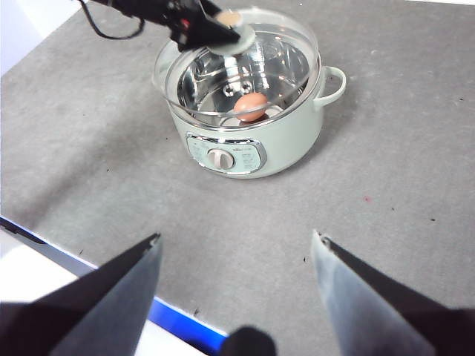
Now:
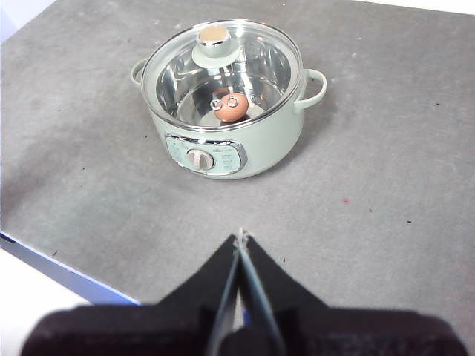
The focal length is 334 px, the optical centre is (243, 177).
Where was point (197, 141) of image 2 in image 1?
[217, 140]
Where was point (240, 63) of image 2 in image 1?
[258, 63]
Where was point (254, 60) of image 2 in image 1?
[272, 60]
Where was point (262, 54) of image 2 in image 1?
[280, 54]
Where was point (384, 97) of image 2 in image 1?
[405, 94]
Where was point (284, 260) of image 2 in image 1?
[305, 259]
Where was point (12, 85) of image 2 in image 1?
[39, 91]
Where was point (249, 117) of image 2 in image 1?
[267, 116]
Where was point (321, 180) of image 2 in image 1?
[341, 178]
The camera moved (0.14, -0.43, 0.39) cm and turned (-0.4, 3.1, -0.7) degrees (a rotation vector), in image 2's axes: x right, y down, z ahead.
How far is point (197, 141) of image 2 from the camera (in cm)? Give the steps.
In image 1: (217, 140)
Lens distortion: small
With the camera's turn undone = (217, 140) rotated by (0.4, -3.1, 0.7) degrees = (199, 137)
Parallax in y = 137 - 141 = -4 px, too small to triangulate
Depth ≈ 45.0 cm
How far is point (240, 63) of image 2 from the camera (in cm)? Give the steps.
In image 1: (258, 63)
Lens distortion: small
With the camera's turn undone = (258, 63) rotated by (0.4, -3.1, 0.7) degrees = (241, 61)
Parallax in y = 61 - 63 = -2 px, too small to triangulate
Depth ≈ 55.1 cm
